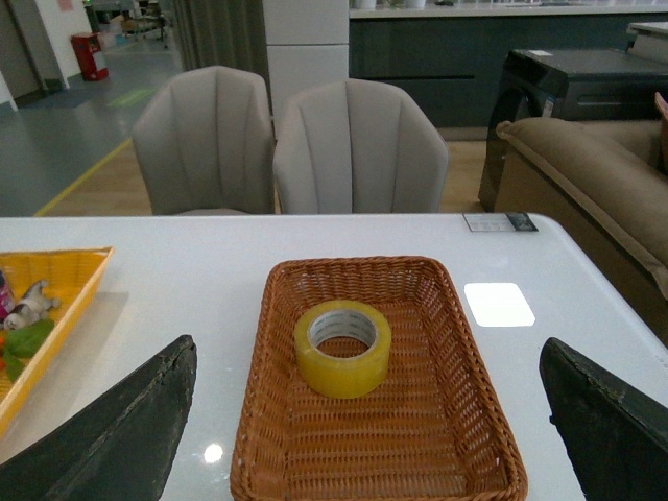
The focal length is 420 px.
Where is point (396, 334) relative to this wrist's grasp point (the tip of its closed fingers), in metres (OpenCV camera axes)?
(0.074, 0.083, 0.449)

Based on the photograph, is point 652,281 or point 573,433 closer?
point 573,433

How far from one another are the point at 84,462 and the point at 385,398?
44.0cm

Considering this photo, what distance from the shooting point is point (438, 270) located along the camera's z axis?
0.561 metres

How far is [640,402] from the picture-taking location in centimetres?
7.5

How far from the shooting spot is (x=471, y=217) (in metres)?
0.857

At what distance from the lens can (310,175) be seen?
1.089 metres

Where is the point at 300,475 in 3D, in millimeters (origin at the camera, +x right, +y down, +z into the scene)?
(-33, 212, 396)

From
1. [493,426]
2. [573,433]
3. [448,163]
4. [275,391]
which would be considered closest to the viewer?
[573,433]

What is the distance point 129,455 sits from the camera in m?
0.072

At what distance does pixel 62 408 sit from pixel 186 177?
42.30 inches

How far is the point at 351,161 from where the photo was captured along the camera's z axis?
43.66 inches

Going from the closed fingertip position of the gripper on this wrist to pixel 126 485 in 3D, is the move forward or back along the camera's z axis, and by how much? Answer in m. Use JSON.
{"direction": "back", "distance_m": 0.028}

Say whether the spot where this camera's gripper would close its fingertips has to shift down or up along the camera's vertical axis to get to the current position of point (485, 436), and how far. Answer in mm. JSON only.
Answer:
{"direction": "down", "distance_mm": 148}

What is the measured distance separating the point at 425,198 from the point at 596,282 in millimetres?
476

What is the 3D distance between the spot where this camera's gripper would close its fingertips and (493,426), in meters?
0.337

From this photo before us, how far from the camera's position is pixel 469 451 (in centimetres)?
40.2

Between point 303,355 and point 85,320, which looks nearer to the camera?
point 303,355

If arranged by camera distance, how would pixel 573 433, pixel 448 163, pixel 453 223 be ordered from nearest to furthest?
pixel 573 433
pixel 453 223
pixel 448 163

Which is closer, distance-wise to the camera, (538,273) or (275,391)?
(275,391)

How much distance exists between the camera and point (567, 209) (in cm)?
125.0

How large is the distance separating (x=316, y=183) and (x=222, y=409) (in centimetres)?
74.4

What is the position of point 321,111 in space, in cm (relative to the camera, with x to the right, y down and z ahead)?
(-3.1, -37.1, 107.0)

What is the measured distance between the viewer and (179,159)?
1.396 meters

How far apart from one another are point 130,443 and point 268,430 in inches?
14.19

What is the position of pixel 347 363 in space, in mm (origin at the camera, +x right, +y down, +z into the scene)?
(14, 115, 441)

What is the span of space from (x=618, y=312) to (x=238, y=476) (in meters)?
0.592
